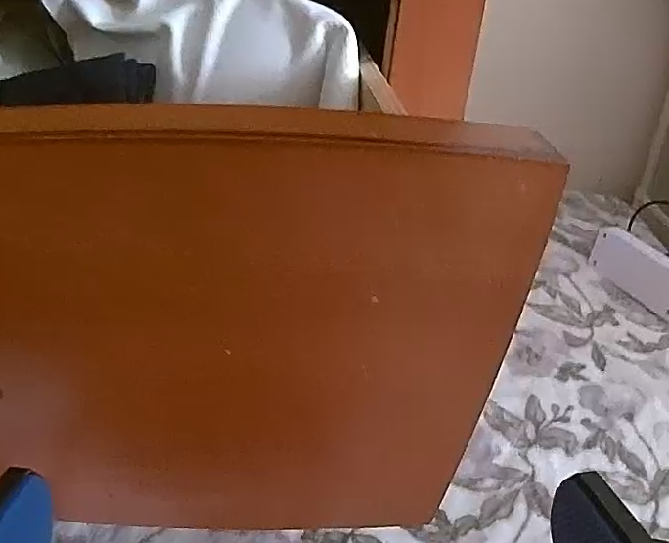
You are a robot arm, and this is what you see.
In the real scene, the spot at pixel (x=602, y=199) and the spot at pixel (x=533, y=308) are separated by 313 mm, point to point.
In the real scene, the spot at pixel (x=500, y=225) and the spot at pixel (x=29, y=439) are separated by 146 mm, point to point.
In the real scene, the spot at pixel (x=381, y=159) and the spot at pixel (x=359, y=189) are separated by 8 mm, point to point.
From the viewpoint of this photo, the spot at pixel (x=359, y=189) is 126 mm away.
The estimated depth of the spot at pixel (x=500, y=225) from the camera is 135 mm.
